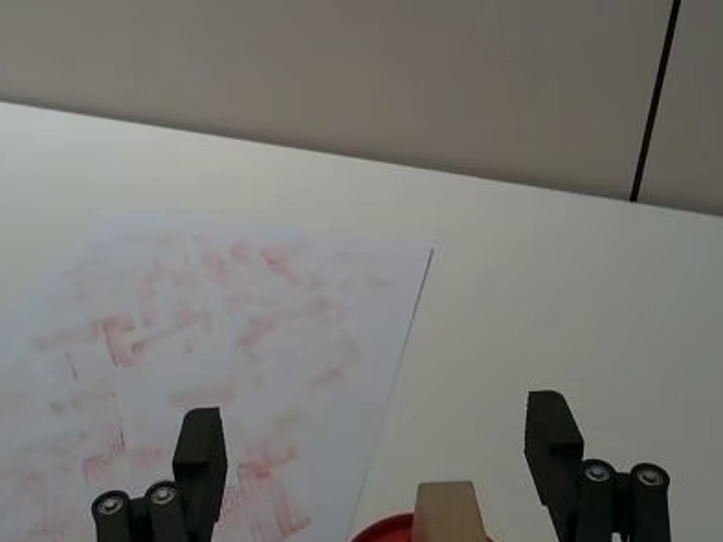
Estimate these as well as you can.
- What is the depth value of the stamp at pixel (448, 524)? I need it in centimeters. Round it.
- I'd say 22 centimeters.
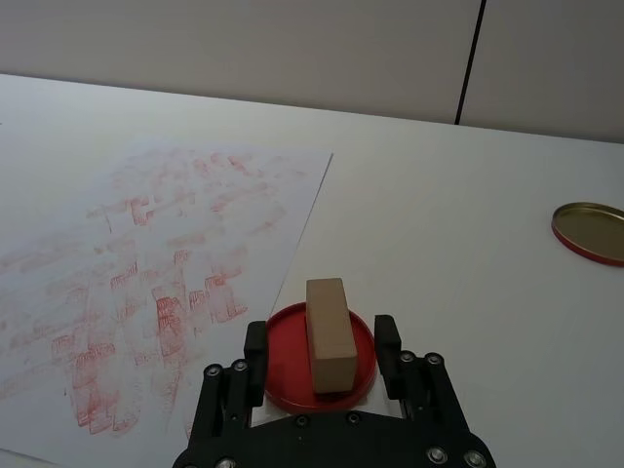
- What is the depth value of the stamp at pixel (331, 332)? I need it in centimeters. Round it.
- I'd say 17 centimeters.
